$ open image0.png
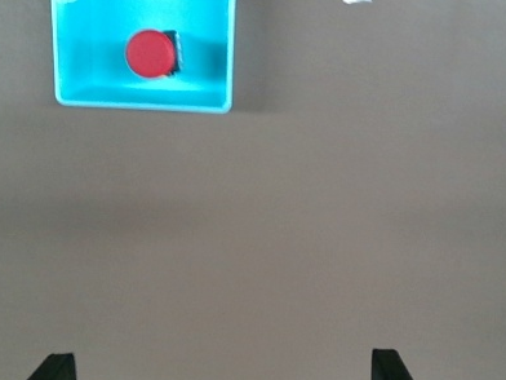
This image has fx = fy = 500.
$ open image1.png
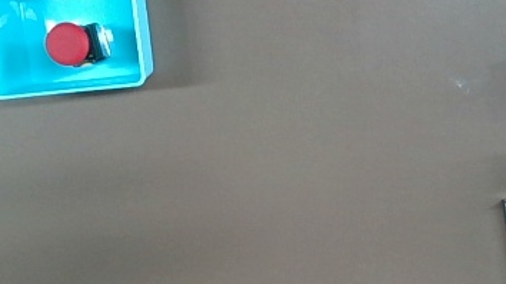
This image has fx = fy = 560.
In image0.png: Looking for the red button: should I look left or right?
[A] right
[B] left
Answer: [B] left
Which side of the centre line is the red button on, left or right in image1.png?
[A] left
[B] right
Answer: [A] left
